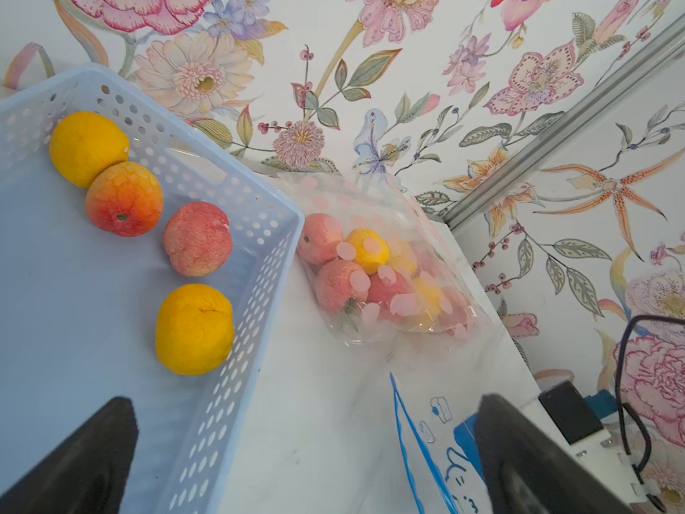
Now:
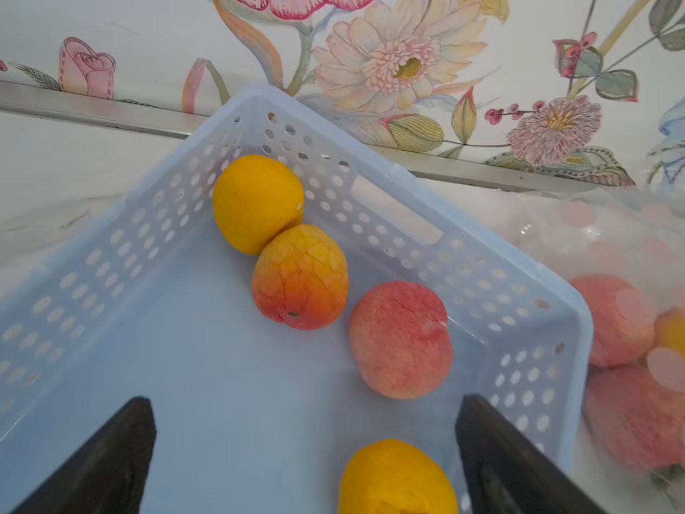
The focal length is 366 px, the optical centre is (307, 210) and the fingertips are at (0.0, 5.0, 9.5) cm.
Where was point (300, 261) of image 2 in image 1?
[129, 176]
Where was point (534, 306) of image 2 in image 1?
[279, 217]
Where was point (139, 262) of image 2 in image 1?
out of view
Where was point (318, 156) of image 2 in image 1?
[140, 121]
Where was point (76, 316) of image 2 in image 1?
out of view
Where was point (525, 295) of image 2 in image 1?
[274, 211]
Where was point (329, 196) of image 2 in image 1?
[148, 153]
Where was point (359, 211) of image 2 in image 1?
[171, 164]
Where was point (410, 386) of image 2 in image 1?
[205, 258]
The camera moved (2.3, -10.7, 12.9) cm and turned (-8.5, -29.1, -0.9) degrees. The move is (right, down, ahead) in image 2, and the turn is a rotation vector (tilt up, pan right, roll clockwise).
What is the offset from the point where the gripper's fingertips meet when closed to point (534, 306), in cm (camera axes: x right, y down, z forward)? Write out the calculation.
Match in image 1: (279, 217)
Lens distortion: small
With the camera's turn undone = (279, 217) rotated by (8.5, 29.1, 0.9) degrees = (477, 160)
Parallax in y = 160 - 306 = -146 px
Pixels from centre = 160 - 210 = -50 px
Depth = (focal length × move down - pixels from centre × move ahead) / parallax = (366 × (-10.7) - (-50) × 12.9) / (-146) = (-3916.2 - (-645)) / (-146) = -3271.2 / (-146) = 22.4 cm
Right of the camera ≈ 13.9 cm
Down from the camera ≈ 5.5 cm
From the fingertips = (right, down, depth) - fingertips = (13.9, 5.5, 22.4) - (0.0, 5.0, 9.5) = (13.9, 0.5, 12.9) cm
If I closed now, would that point be between the fingertips? no
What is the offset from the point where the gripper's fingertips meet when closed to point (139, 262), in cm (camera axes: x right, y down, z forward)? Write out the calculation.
Match in image 1: out of view, so can't triangulate
Depth by eye ≈ 23.3 cm
Right of the camera ≈ -10.7 cm
Down from the camera ≈ 3.1 cm
From the fingertips = (right, down, depth) - fingertips = (-10.7, 3.1, 23.3) - (0.0, 5.0, 9.5) = (-10.7, -1.9, 13.8) cm
If I closed now, would that point be between the fingertips? no
